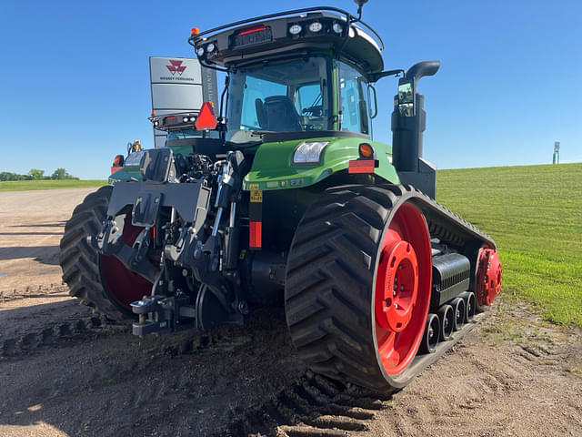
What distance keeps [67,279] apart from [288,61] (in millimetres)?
3157

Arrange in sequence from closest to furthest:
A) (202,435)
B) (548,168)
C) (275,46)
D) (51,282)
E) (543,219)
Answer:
(202,435) → (275,46) → (51,282) → (543,219) → (548,168)

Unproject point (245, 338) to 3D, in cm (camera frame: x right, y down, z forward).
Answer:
(-47, 125, 465)

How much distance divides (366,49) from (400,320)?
8.76ft

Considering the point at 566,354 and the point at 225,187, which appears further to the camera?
the point at 566,354

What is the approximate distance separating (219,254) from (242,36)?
7.05 feet

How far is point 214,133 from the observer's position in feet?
30.6

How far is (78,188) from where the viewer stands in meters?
41.4

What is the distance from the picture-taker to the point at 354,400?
131 inches

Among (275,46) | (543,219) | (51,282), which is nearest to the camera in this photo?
(275,46)

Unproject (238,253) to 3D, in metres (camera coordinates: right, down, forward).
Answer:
(-0.42, 0.28, 3.55)

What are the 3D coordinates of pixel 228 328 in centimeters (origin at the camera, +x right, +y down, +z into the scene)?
(-69, 121, 491)

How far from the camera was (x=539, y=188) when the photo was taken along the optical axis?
24156 mm

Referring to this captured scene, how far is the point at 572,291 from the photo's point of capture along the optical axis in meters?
6.63

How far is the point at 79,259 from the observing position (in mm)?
4469

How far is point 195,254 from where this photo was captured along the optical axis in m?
3.29

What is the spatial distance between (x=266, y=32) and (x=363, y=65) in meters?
1.21

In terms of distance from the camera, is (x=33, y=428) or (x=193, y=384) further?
(x=193, y=384)

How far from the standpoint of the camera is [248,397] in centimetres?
343

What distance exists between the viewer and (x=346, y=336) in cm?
277

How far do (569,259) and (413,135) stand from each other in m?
6.48

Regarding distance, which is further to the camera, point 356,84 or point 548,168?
point 548,168

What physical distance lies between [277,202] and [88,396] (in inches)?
84.2
